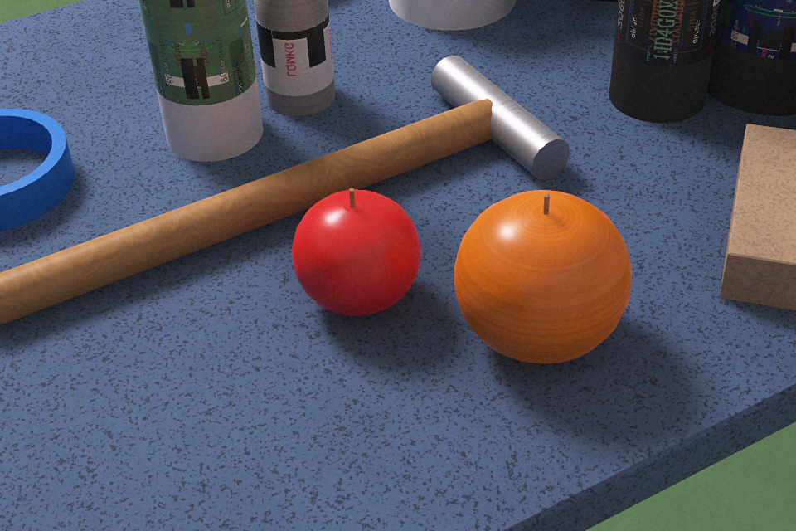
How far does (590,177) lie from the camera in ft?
2.25

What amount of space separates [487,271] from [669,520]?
112.9 centimetres

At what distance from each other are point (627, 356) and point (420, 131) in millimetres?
190

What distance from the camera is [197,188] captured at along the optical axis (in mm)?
690

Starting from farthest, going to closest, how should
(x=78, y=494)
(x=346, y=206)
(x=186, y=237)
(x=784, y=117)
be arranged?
1. (x=784, y=117)
2. (x=186, y=237)
3. (x=346, y=206)
4. (x=78, y=494)

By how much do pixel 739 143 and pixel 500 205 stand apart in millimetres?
223

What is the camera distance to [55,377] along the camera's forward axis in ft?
1.90

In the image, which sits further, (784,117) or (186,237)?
(784,117)

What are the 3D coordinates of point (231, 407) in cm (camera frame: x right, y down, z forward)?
(-7.9, 6.7, 55.9)

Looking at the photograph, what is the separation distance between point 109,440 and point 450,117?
0.28m

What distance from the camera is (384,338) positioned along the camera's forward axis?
1.938 feet

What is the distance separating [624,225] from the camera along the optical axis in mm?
651

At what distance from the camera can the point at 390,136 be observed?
2.229 feet

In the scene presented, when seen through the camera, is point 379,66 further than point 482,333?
Yes

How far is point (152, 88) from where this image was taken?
0.78 meters

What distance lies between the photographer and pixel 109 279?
61.7 cm

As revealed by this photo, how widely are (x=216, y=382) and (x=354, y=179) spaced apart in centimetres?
15.5

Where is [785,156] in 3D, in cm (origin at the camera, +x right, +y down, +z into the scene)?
(21.1, -5.9, 64.3)

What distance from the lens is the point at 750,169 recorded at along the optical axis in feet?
2.08

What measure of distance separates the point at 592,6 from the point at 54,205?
1.312 feet

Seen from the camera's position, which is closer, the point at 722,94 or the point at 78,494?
the point at 78,494

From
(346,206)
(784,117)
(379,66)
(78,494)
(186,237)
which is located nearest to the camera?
(78,494)

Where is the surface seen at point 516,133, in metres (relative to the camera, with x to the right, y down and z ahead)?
(0.068, -0.077, 0.682)
